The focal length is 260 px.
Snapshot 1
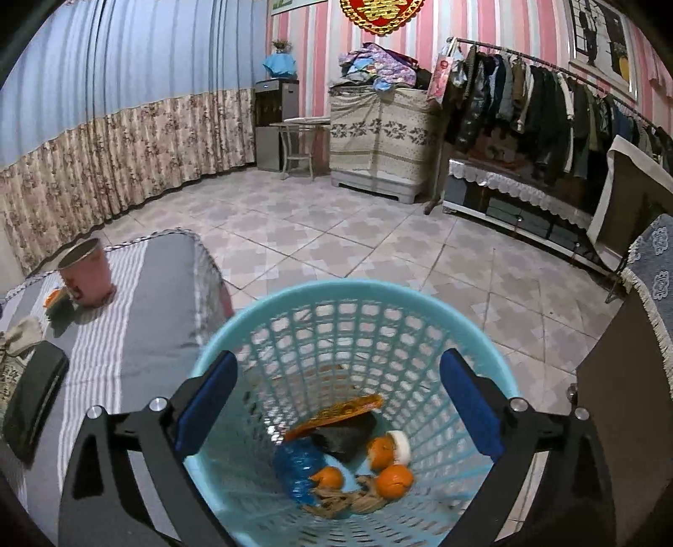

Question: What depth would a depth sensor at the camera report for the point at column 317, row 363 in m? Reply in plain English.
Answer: 0.296m.

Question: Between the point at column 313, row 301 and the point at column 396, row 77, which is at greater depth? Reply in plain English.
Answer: The point at column 396, row 77 is the farther one.

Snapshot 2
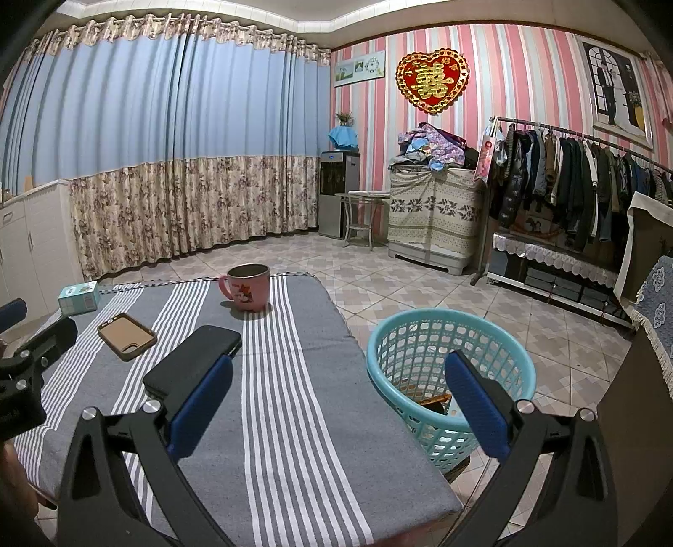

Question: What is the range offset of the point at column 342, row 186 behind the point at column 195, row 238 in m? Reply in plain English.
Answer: Around 0.549m deeper.

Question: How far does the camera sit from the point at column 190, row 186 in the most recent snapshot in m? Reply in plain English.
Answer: 2.096m from the camera.

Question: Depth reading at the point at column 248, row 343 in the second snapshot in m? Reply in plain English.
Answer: Approximately 0.361m.

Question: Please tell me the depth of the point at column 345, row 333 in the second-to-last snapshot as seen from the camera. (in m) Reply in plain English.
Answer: Estimated at 0.280m.

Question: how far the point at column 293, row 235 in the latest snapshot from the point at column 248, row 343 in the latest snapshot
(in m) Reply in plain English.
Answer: It comes to 2.845m.

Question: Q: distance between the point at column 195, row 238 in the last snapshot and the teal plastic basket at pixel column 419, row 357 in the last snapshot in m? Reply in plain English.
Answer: Best guess: 2.495m.

